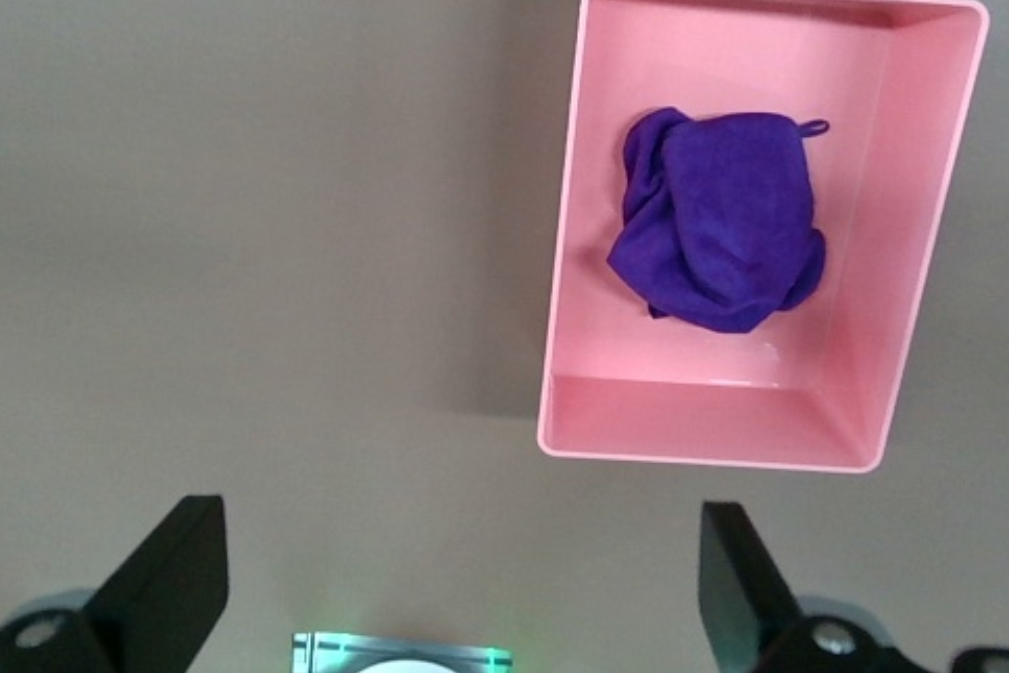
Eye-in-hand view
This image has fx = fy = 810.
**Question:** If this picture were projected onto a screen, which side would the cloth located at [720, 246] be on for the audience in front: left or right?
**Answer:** right

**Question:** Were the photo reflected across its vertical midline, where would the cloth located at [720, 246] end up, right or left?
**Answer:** left

